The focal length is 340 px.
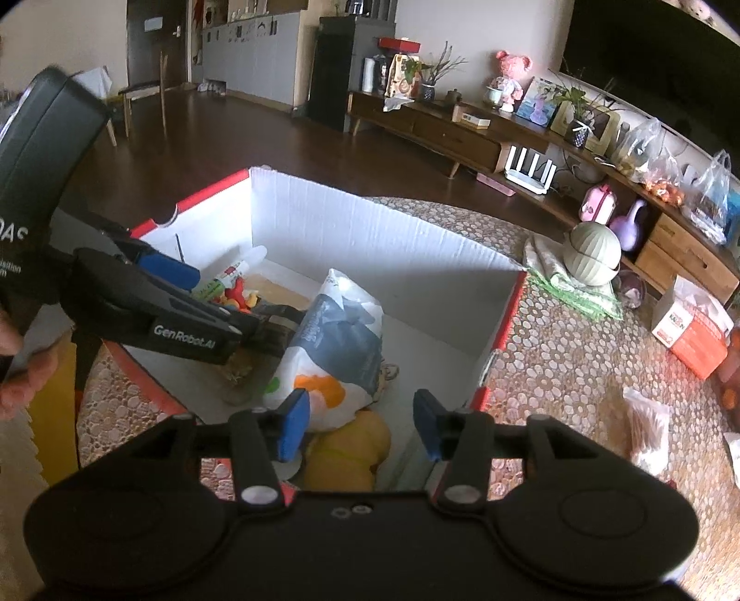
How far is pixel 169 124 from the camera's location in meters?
2.393

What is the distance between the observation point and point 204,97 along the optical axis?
3189 millimetres

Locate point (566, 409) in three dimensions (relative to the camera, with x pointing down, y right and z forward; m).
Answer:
(0.088, 0.190, 0.274)

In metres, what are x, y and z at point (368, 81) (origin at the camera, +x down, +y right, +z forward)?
(-1.533, 0.030, 1.882)

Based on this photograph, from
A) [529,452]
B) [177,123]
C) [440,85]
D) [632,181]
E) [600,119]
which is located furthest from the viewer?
[177,123]

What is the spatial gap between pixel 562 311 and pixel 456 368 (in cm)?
19.0

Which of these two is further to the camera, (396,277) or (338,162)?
(338,162)

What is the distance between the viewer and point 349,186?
5.393 feet

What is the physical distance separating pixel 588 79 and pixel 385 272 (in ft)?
5.704

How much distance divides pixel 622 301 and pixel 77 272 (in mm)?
571

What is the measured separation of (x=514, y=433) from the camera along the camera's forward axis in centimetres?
8.2

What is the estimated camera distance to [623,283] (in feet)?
1.330

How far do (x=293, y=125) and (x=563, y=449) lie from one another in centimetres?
275.1

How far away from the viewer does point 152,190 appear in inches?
60.42

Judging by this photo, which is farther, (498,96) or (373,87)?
(373,87)

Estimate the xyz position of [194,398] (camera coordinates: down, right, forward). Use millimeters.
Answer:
(64, -131, 240)

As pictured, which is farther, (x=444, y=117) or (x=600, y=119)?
(x=444, y=117)

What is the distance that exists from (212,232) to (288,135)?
7.300 feet

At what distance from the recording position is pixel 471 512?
0.052 meters

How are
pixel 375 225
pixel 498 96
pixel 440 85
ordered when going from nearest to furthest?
pixel 375 225 → pixel 498 96 → pixel 440 85

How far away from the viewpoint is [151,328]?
113 millimetres

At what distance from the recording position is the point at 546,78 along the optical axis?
4.287 ft

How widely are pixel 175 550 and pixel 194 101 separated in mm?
4383
